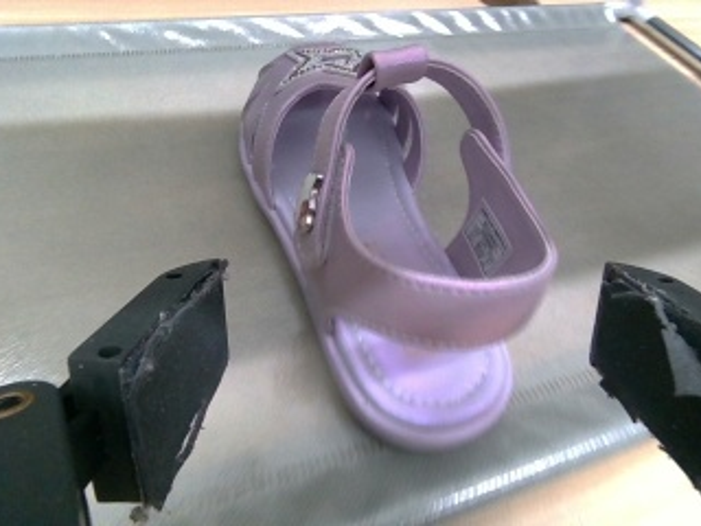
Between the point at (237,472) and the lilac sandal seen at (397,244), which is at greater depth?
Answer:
the lilac sandal seen at (397,244)
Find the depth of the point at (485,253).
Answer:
14 cm
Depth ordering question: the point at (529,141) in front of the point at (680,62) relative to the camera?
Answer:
yep
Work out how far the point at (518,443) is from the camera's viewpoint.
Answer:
13 cm
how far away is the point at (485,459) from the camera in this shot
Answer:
13 cm
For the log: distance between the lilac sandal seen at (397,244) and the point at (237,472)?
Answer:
9 cm
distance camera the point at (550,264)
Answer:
10 cm
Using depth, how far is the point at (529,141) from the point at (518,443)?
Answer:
16 cm
